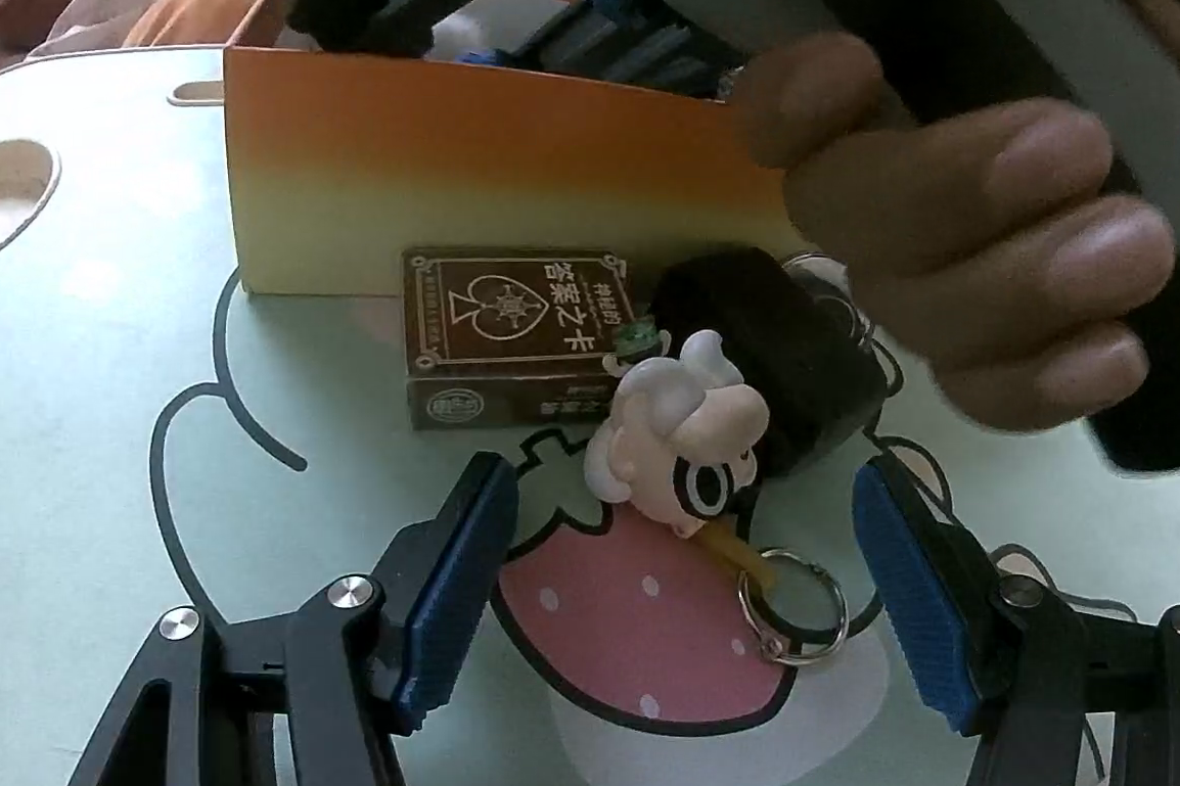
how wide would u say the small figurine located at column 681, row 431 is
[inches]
1.3
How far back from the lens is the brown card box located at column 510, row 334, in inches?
5.3
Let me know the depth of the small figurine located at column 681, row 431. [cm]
12.1
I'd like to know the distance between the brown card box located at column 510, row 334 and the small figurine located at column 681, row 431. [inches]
1.7
